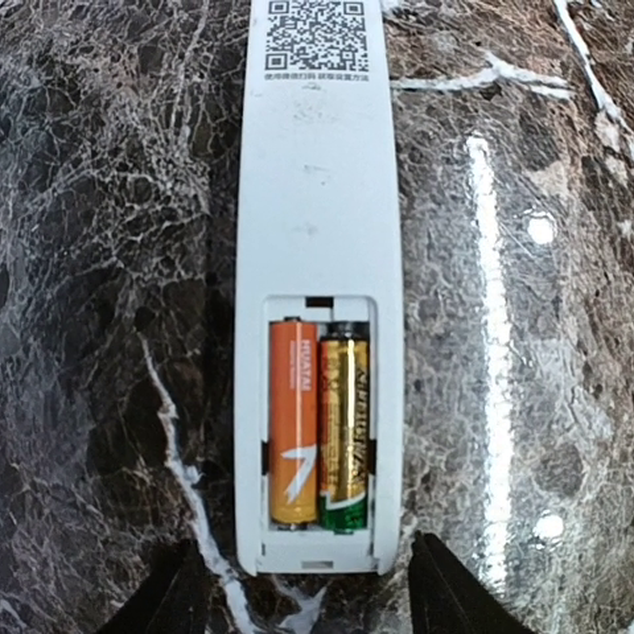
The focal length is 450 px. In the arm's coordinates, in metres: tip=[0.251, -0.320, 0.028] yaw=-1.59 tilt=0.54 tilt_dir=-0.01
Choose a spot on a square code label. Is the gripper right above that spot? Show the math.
Square code label: at (317, 33)
Spot straight below the gripper: (309, 558)
Error right in the image ≈ 0.005 m
Error up in the image ≈ 0.126 m
Image right, in the arm's axes = (cos(yaw), sin(yaw)) = (cos(-1.59), sin(-1.59)) = (-0.019, -1.000)
Image up, in the arm's axes = (-sin(yaw), cos(yaw)) = (1.000, -0.019)
Move = error right × image right + error up × image up = 0.005 × (-0.019, -1.000) + 0.126 × (1.000, -0.019) = (0.126, -0.007) m
New position = tip + move = (0.251, -0.320) + (0.126, -0.007) = (0.377, -0.327) m
Length of the move = √(0.126² + (-0.007)²) = 0.126 m
Lined up (within 0.02 m)? 0.126 ≥ 0.02, so no
